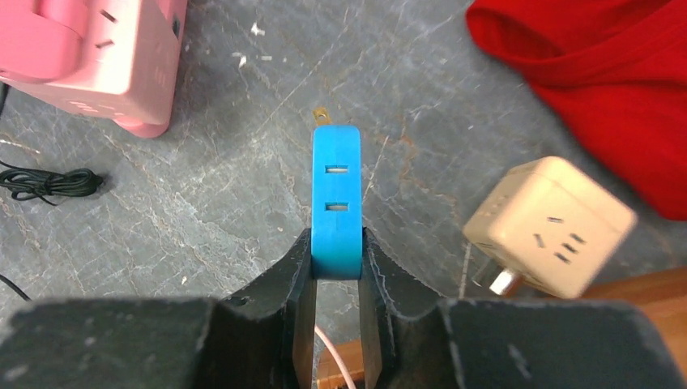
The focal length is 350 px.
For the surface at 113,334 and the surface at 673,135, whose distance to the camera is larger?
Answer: surface at 673,135
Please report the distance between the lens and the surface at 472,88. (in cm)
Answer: 24.2
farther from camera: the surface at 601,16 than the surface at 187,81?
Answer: no
